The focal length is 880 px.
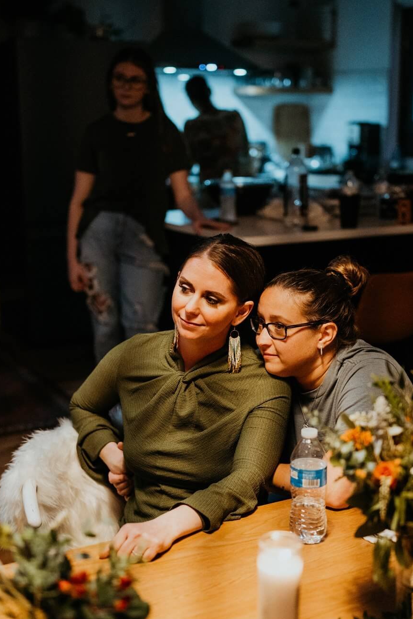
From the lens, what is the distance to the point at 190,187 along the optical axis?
4.09 m

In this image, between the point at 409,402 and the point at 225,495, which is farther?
the point at 225,495

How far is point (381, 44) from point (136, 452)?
20.1 ft

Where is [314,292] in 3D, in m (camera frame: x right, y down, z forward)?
(0.22, -0.03, 1.82)

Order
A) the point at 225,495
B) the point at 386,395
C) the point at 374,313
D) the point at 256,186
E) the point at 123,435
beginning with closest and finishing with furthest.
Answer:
1. the point at 386,395
2. the point at 225,495
3. the point at 123,435
4. the point at 374,313
5. the point at 256,186

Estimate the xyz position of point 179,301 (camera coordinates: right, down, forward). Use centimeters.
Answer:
(-6, -2, 185)

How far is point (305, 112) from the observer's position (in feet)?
26.5

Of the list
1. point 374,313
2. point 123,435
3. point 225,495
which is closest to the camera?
point 225,495

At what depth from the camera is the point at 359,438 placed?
1.24m

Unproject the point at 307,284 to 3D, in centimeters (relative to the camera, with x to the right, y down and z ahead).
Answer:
(21, -5, 183)

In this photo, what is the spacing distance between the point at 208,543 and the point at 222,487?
126 mm

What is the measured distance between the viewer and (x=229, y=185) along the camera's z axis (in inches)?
167

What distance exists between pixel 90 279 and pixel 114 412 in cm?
220

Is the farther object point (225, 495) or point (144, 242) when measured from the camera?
point (144, 242)

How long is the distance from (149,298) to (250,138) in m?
4.22

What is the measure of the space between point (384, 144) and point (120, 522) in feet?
19.3

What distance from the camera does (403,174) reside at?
509 cm

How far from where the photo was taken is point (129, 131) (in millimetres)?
3978

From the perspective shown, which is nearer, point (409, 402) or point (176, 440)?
point (409, 402)

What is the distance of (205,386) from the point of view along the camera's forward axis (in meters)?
1.86

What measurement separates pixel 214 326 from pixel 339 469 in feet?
1.30

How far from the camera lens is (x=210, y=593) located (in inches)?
56.0

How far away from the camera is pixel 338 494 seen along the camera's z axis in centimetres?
170
